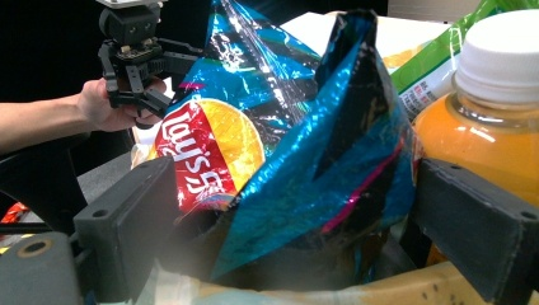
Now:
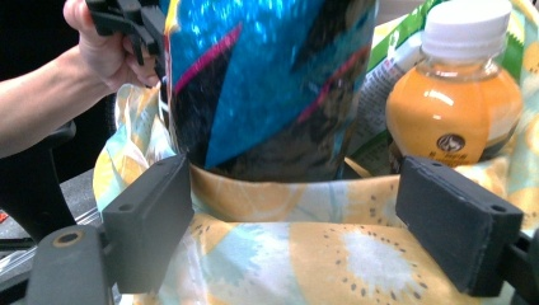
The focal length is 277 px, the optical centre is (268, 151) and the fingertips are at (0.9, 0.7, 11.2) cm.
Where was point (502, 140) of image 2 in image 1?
out of view
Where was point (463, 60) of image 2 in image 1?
[512, 105]
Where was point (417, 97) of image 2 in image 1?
[447, 134]
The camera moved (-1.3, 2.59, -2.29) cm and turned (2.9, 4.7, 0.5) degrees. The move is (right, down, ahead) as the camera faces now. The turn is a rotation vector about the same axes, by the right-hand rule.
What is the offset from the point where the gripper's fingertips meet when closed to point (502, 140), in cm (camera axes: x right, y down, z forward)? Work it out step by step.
Match in image 1: out of view, so can't triangulate
Estimated depth ≈ 12.4 cm
Right of the camera = (x − centre x) × depth / focal length = (502 − 268) × 12.4 / 277 = 10.5 cm
Down from the camera = (y − centre y) × depth / focal length = (140 − 151) × 12.4 / 277 = -0.5 cm
Offset = (right, down, depth) − fingertips = (10.5, -0.5, 12.4) − (0.9, 0.7, 11.2) = (9.6, -1.2, 1.2) cm
Would the fingertips close on that exact spot? no
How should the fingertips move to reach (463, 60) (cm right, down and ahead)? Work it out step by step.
Match in image 1: (512, 105)
Lens distortion: small
Without the rotation = (512, 105) rotated by (-2.9, -4.7, -0.5) degrees = (473, 120)
Disparity in y = 120 − 60 = 60 px
Pixels from centre = 120 − 151 = -31 px
Depth = (focal length × move down − pixels from centre × move ahead) / disparity = (277 × 2.59 − (-31) × (-2.29)) / 60 = (717.43 − 70.99) / 60 = 646.44 / 60 = 10.8 cm
Right of the camera = (x − centre x) × depth / focal length = (463 − 268) × 10.8 / 277 = 7.6 cm
Down from the camera = (y − centre y) × depth / focal length = (60 − 151) × 10.8 / 277 = -3.5 cm
Offset = (right, down, depth) − fingertips = (7.6, -3.5, 10.8) − (0.9, 0.7, 11.2) = (6.7, -4.2, -0.4) cm
Would the fingertips close on that exact spot? no
